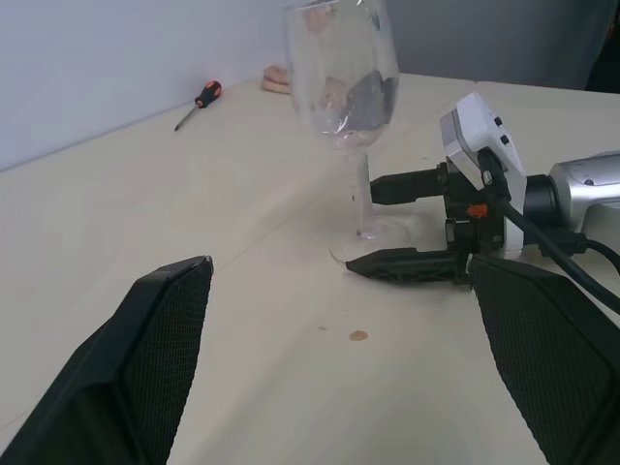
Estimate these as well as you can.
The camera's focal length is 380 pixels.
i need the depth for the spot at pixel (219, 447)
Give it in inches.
Around 8 in.
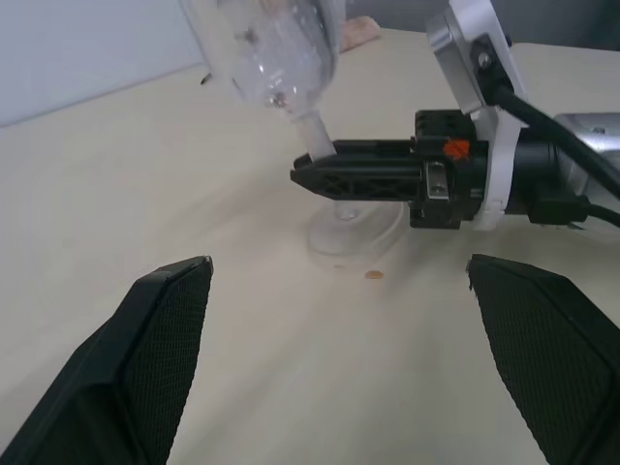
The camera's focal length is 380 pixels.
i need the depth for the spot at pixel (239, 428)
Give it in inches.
Around 7 in.
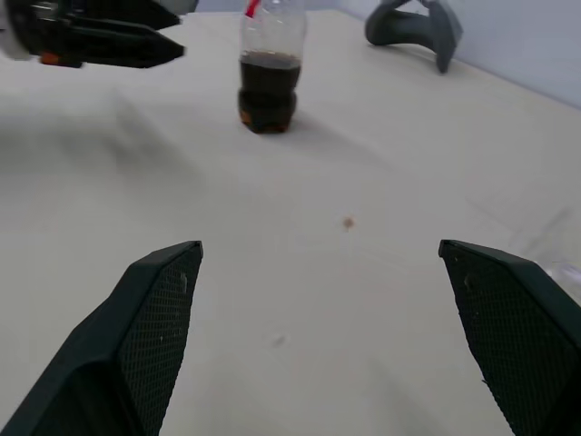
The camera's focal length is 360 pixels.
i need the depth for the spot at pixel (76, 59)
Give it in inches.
Around 10 in.
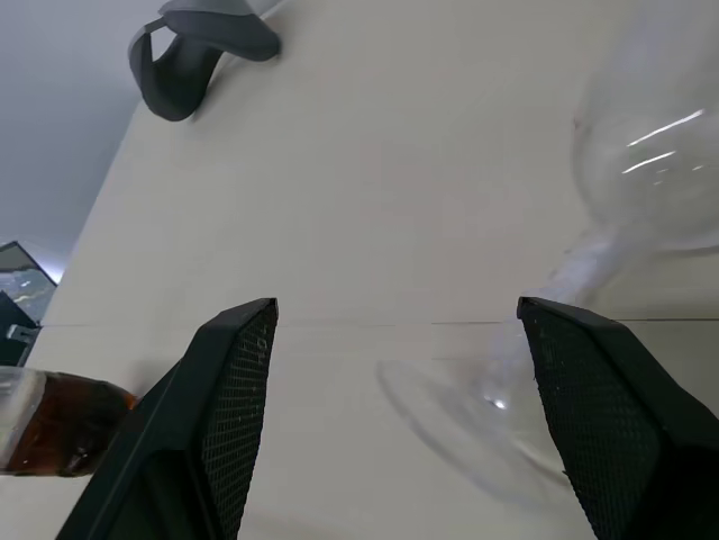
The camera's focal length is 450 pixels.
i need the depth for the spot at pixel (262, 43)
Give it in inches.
Around 17 in.
